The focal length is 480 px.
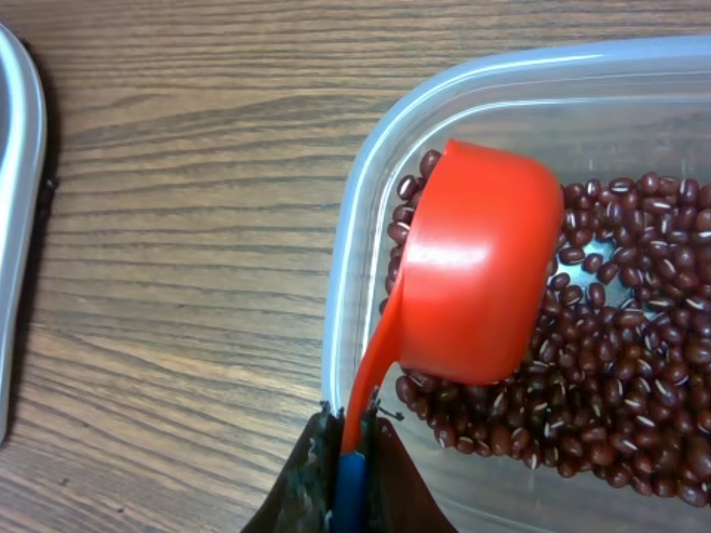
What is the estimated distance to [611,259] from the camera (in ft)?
0.478

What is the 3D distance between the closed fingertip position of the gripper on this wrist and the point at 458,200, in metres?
0.054

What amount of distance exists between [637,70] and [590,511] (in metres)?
0.136

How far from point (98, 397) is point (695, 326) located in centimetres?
23.4

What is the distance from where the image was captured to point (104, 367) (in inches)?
8.70

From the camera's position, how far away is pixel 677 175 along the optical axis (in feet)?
0.485

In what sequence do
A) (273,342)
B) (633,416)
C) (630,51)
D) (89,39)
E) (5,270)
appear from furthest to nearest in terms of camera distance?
(89,39) → (5,270) → (273,342) → (633,416) → (630,51)

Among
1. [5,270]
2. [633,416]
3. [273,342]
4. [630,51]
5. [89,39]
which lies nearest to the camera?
[630,51]

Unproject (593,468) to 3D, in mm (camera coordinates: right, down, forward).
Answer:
(67, 57, 135)

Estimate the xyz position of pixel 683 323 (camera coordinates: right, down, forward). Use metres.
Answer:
(0.092, 0.016, 0.133)

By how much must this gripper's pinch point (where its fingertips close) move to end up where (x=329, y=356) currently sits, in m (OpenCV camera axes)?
(-0.007, -0.014, 0.017)

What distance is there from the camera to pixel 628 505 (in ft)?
0.504

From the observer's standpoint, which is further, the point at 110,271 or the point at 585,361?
the point at 110,271

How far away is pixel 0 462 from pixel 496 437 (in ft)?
0.772

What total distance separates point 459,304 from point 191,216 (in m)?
0.151

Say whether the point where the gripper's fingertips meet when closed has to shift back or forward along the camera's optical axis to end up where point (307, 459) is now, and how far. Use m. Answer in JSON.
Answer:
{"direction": "back", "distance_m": 0.023}

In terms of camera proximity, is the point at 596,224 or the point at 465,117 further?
the point at 596,224

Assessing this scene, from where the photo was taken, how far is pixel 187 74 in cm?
22.7

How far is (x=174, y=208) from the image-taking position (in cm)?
22.0

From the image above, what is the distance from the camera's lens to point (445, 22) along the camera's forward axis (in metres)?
0.192

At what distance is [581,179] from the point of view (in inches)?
6.12

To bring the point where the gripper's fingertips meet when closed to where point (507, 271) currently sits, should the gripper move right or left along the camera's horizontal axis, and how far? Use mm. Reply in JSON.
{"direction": "right", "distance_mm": 32}

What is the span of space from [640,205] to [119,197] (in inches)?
8.55

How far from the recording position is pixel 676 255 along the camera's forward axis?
0.443 ft

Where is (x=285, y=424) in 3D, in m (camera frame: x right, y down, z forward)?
(-0.028, 0.063, 0.192)

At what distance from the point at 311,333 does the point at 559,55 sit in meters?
0.131
